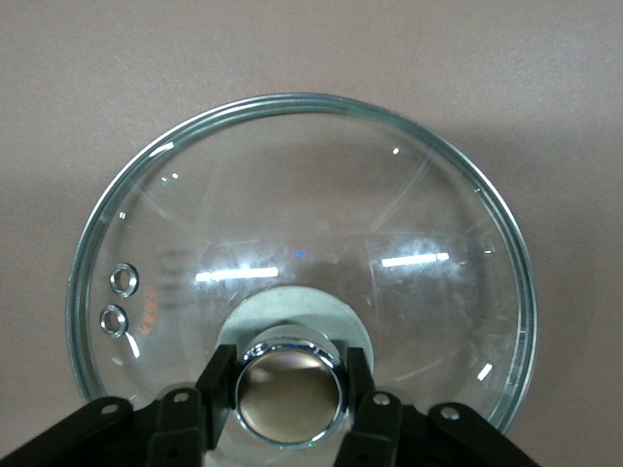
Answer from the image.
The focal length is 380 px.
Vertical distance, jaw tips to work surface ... 5.3 cm
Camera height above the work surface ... 19.9 cm
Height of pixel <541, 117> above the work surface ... 0.0 cm
